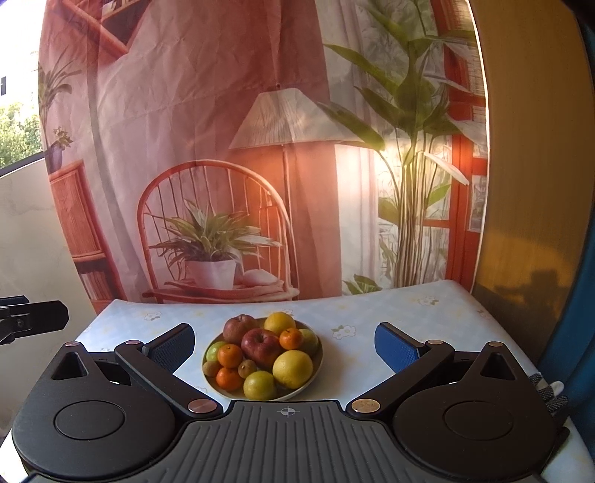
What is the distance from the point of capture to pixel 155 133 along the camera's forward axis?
0.552 meters

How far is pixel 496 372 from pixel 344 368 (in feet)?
1.207

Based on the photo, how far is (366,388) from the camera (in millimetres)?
362

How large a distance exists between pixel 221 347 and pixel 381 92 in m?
0.577

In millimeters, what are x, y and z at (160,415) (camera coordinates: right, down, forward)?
(-26, 33, 48)

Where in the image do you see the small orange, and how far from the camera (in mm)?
(291, 339), 395 mm

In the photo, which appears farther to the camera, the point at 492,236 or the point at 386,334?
the point at 492,236

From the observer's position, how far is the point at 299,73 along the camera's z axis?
479mm

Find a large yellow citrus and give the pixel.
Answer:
(293,363)

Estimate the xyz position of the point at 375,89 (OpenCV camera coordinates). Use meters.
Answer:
(0.191, -0.358, 0.485)

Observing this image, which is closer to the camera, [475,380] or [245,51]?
[475,380]

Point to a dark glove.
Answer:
(550, 394)

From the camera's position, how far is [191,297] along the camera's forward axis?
746mm

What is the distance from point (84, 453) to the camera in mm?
32

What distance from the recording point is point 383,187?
1.911 ft

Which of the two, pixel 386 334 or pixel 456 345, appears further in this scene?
pixel 456 345

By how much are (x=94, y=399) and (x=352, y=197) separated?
0.609m

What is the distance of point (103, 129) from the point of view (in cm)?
54.5

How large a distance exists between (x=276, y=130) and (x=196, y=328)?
0.444 meters

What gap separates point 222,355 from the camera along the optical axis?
1.261 feet
